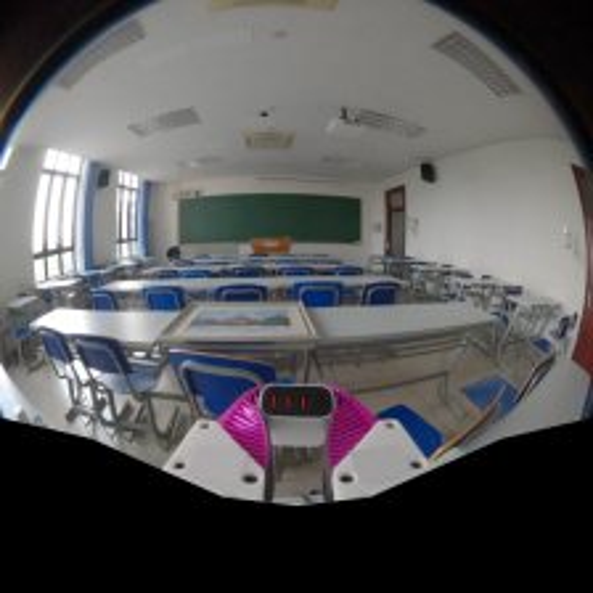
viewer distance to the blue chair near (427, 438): 0.667 m
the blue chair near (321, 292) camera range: 1.728 m
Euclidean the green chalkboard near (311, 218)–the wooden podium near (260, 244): 2.194 m
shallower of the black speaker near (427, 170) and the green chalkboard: the black speaker
